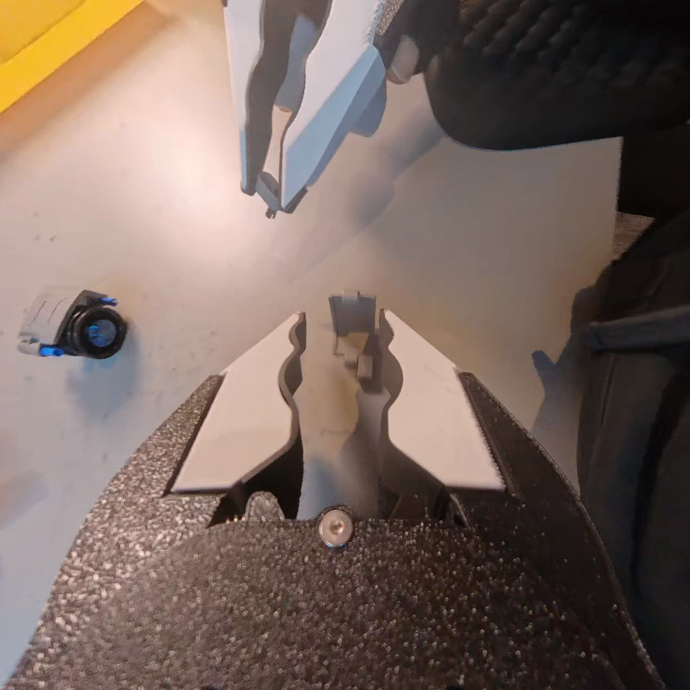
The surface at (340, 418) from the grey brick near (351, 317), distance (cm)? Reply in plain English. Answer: As the crow flies, the surface at (340, 418) to the grey brick near (351, 317) is 5.6 centimetres.
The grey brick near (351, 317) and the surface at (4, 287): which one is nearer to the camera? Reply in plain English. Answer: The nearer to the camera, of the grey brick near (351, 317) and the surface at (4, 287), is the grey brick near (351, 317).
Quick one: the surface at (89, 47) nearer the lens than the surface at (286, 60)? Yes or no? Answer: no
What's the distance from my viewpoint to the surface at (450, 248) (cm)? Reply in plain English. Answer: In this image, the depth of the surface at (450, 248) is roughly 18.2 centimetres.
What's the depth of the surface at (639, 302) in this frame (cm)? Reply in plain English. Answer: The range from the camera to the surface at (639, 302) is 13.2 centimetres.
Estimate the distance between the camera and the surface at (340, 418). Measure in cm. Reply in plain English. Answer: The surface at (340, 418) appears at a camera distance of 16.1 centimetres.
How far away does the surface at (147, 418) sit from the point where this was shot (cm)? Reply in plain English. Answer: From the lens, the surface at (147, 418) is about 16.8 centimetres away.
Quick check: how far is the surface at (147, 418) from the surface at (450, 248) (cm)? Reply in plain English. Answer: As the crow flies, the surface at (147, 418) to the surface at (450, 248) is 20.9 centimetres.
